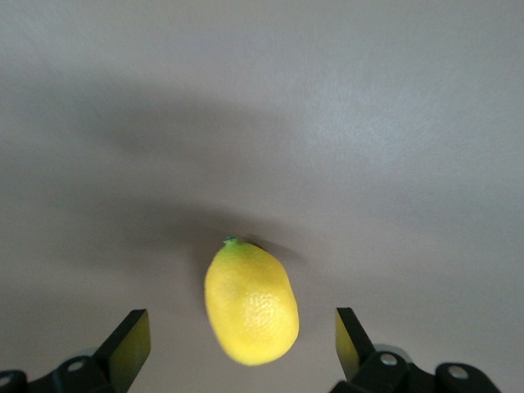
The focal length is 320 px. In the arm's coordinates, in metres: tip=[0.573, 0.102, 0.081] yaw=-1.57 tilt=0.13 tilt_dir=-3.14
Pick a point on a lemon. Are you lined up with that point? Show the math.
Lemon: pixel (252, 304)
Going straight down, the gripper lands at: (246, 270)
Offset right in the picture ≈ 0.004 m
Offset up in the picture ≈ -0.018 m
Picture right, in the arm's axes = (cos(yaw), sin(yaw)) = (cos(-1.57), sin(-1.57)) = (0.001, -1.000)
Picture up, in the arm's axes = (-sin(yaw), cos(yaw)) = (1.000, 0.001)
Move = offset right × picture right + offset up × picture up = 0.004 × (0.001, -1.000) + (-0.018) × (1.000, 0.001) = (-0.018, -0.004) m
Goal = tip + move = (0.573, 0.102) + (-0.018, -0.004) = (0.555, 0.098) m
Distance to move = √((-0.018)² + (-0.004)²) = 0.018 m
Lined up (within 0.02 m)? 0.018 < 0.02, so yes
